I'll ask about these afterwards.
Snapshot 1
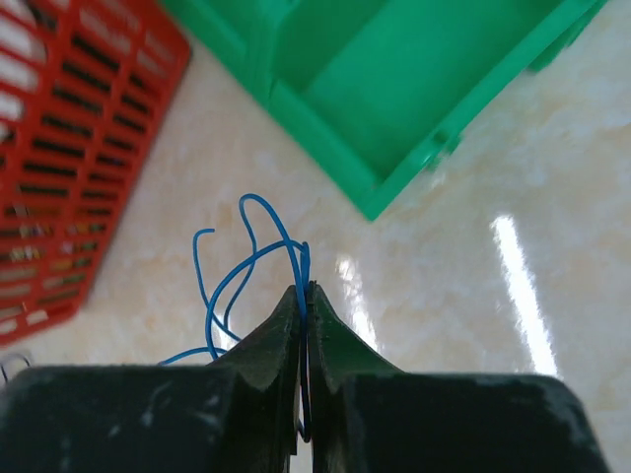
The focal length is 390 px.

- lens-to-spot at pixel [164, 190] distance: 0.32 m
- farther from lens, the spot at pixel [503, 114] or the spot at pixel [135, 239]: The spot at pixel [135, 239]
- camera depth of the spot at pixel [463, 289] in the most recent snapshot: 0.26 m
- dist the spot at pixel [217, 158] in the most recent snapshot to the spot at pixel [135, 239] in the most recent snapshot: 0.10 m
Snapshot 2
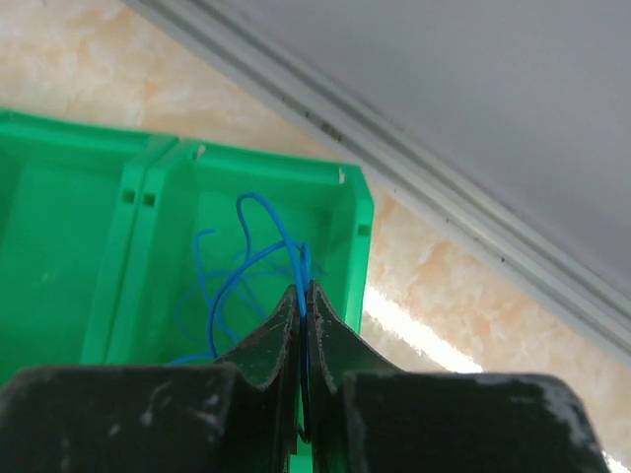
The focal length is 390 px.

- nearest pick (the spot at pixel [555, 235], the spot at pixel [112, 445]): The spot at pixel [112, 445]
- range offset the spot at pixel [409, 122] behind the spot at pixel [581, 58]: 0.13 m
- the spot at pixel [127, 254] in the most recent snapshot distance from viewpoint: 0.19 m
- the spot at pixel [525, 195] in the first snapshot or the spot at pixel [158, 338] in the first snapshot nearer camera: The spot at pixel [525, 195] in the first snapshot
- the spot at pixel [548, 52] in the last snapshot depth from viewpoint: 0.21 m
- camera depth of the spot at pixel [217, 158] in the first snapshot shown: 0.31 m
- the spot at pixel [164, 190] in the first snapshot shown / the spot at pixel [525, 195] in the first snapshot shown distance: 0.27 m
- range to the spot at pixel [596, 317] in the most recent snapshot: 0.30 m
